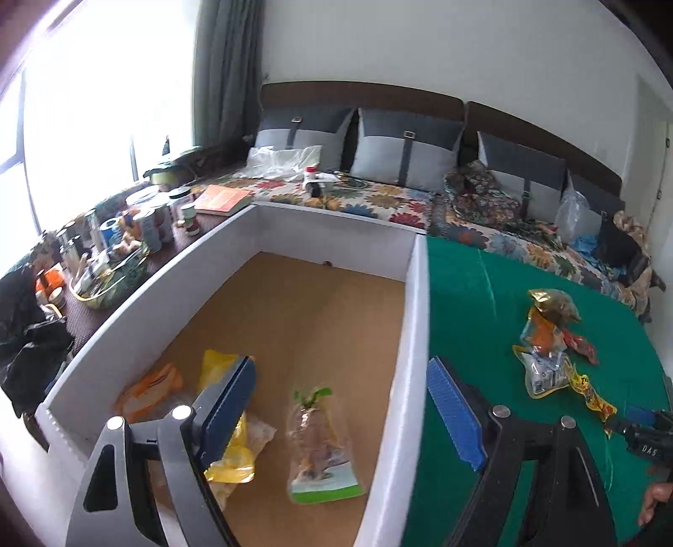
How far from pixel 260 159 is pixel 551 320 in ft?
4.924

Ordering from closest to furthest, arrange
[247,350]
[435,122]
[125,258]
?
[247,350] → [125,258] → [435,122]

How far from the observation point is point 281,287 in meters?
0.409

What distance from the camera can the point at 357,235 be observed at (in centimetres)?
41.9

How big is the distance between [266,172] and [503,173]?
126.9 cm

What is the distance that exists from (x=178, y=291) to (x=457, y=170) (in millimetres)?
1347

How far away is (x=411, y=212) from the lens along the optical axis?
951 mm

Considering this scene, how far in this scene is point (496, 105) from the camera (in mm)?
1010

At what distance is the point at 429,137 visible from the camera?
1110 millimetres

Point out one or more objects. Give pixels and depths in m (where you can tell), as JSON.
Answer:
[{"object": "green cloth", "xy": [471, 303], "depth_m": 0.425}, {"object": "book", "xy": [225, 200], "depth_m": 0.861}, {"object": "white box", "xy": [414, 312]}, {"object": "yellow packet", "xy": [234, 446]}, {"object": "clear plastic bag", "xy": [572, 215]}, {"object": "orange packet", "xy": [149, 389], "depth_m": 0.229}]

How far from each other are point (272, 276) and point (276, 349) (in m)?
0.155

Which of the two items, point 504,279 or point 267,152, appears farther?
point 267,152

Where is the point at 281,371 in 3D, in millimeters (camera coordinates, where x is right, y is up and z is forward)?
(-68, -97, 289)

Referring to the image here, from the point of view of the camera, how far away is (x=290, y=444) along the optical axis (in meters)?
0.218

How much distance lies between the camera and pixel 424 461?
21.5 centimetres

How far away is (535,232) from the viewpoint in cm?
91.3

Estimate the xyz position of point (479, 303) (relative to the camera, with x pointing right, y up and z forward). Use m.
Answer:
(0.257, -0.026, 0.427)

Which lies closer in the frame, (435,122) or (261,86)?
(435,122)
